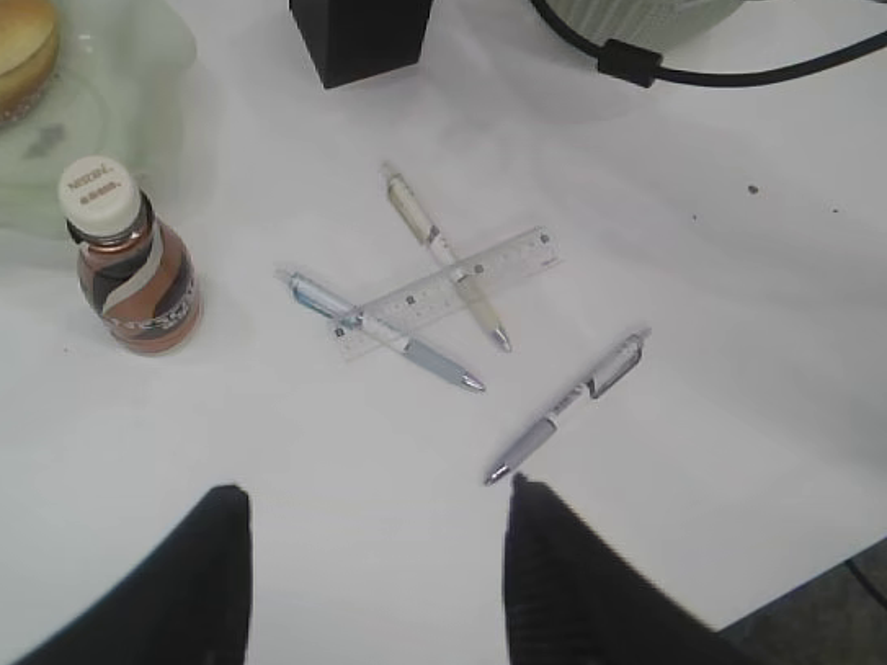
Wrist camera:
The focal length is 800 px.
Sideways move to line up with the grey pen at [311, 294], please. Use centimeters.
left 3.9
Give the lateral move that would center the gripper on the ruler. Use centimeters.
right 10.3
Teleop check — nudging the hand 60 cm forward, would it still be short of the ruler? Write 1 for yes and 0 for no.
0
